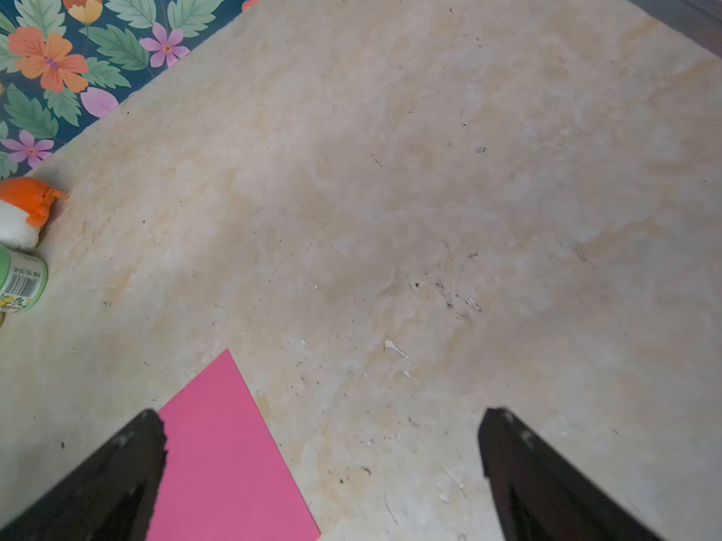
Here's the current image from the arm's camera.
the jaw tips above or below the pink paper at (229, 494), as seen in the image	above
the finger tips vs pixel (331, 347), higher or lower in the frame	lower
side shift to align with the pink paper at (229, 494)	left 2.6 inches
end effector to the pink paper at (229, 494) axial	3.2 inches
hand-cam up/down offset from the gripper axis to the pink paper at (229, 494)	down 7.5 inches
